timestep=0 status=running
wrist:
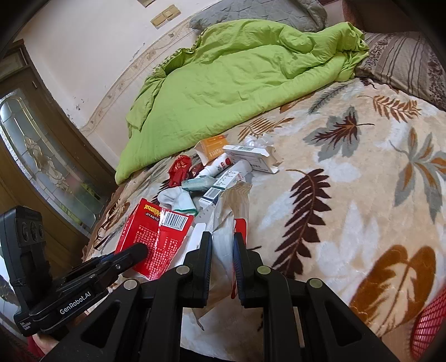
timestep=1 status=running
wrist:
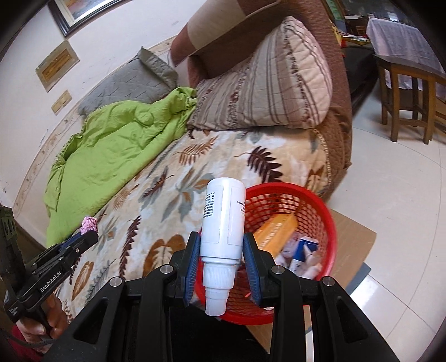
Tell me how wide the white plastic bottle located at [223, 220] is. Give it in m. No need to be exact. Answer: Approximately 0.03 m.
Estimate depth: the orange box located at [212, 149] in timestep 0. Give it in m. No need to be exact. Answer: Approximately 0.36 m.
